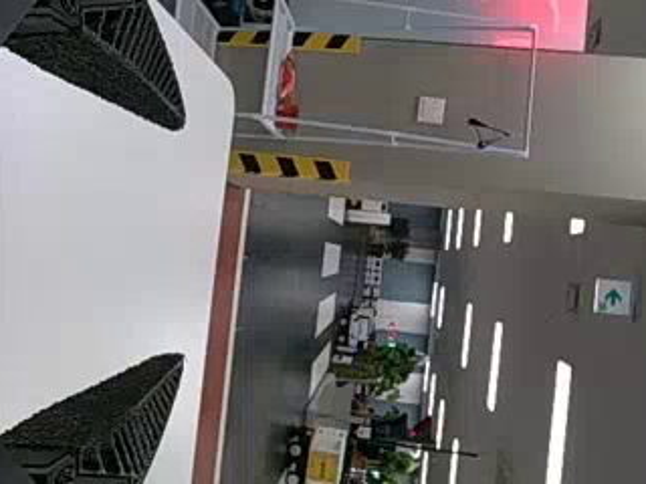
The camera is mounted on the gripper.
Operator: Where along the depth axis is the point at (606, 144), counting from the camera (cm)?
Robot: 188.6
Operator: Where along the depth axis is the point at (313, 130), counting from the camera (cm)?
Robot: 209.5
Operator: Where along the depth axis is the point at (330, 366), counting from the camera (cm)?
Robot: 864.2
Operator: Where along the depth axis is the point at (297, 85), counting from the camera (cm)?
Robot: 215.5
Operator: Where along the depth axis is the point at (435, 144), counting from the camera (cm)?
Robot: 198.4
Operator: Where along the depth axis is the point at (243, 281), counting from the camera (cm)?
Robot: 339.9
